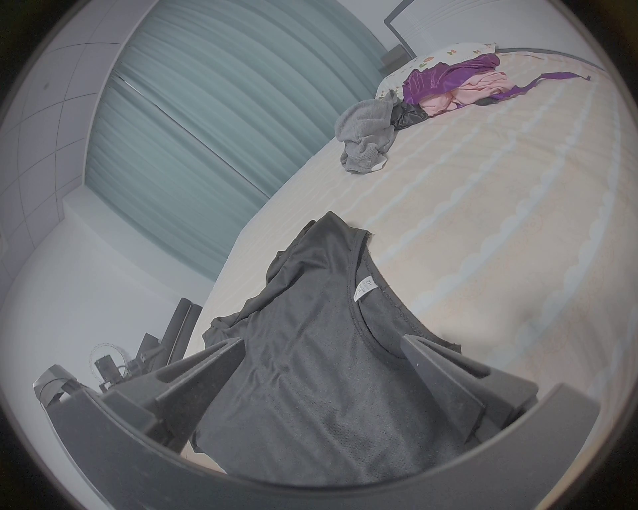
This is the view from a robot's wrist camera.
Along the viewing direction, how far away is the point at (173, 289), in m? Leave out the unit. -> 1.85
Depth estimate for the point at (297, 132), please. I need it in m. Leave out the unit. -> 1.26
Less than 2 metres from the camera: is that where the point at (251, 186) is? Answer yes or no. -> Yes
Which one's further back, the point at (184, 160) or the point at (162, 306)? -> point at (162, 306)
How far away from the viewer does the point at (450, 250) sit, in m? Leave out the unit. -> 0.15
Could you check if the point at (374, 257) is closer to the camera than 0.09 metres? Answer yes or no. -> No
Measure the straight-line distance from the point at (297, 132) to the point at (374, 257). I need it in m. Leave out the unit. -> 1.49
